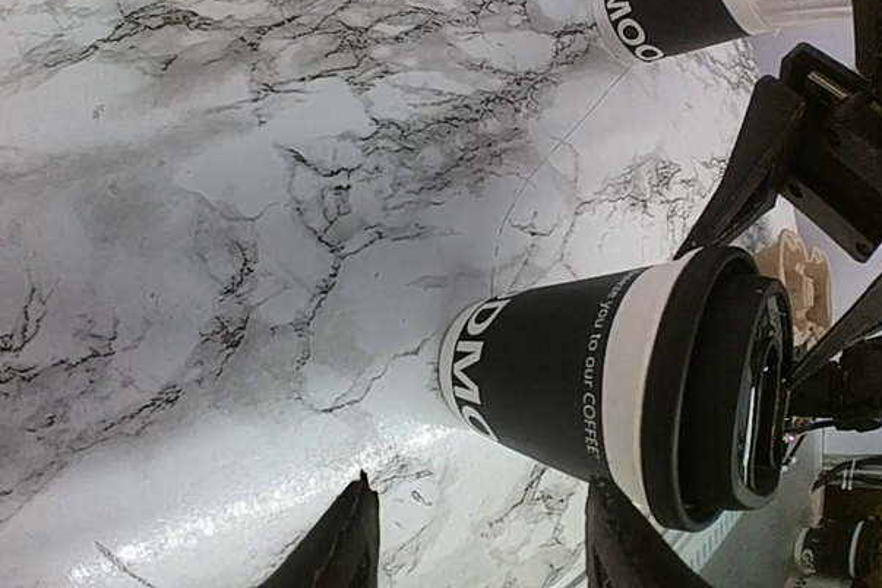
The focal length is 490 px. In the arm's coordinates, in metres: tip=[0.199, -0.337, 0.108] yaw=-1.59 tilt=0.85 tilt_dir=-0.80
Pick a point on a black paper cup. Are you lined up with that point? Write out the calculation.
Black paper cup: at (680, 2)
Where the gripper would land if lowered vertically: (316, 419)
Error right in the image ≈ 0.181 m
Error up in the image ≈ 0.218 m
Image right, in the arm's axes = (cos(yaw), sin(yaw)) = (cos(-1.59), sin(-1.59)) = (-0.019, -1.000)
Image up, in the arm's axes = (-sin(yaw), cos(yaw)) = (1.000, -0.019)
Move = error right · image right + error up · image up = 0.181 · (-0.019, -1.000) + 0.218 · (1.000, -0.019) = (0.215, -0.185) m
Target = tip + move = (0.199, -0.337) + (0.215, -0.185) = (0.414, -0.522) m
Distance to move = √(0.215² + (-0.185)²) = 0.284 m
Lined up (within 0.02 m)? 0.284 ≥ 0.02, so no
